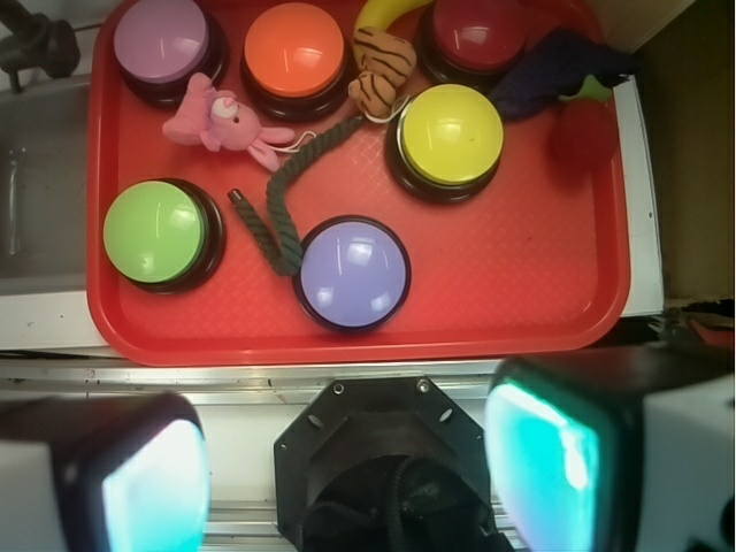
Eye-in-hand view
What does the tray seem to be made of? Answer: Moulded plastic
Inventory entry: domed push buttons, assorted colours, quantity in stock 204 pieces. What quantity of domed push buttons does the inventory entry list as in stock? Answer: 204 pieces
how far is it the orange domed button seen at (296,54) to the red plastic tray seen at (505,300) Answer: Somewhere around 9.3 in.
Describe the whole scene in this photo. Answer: A tray holding several colourful domed buttons and a few small soft toys is seen from above. Parts of a gripper with glowing fingertips show along the bottom of the view. Metal rails and other surfaces surround the tray.
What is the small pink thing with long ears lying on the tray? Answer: It is a small plush rabbit.
